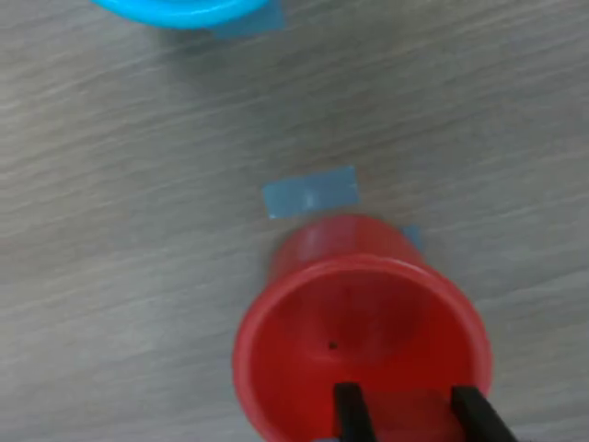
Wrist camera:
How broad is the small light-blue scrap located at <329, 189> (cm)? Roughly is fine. I'd put it at 2 cm.
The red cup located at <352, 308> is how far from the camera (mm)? That's 270 mm.
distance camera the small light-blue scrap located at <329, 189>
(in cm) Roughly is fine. The depth is 26 cm.
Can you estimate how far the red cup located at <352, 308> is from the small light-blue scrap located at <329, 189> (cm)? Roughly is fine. Estimated: 6 cm.
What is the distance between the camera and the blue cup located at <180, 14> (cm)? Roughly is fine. Looks like 17 cm.
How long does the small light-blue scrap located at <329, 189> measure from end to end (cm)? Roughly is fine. It's 4 cm long.
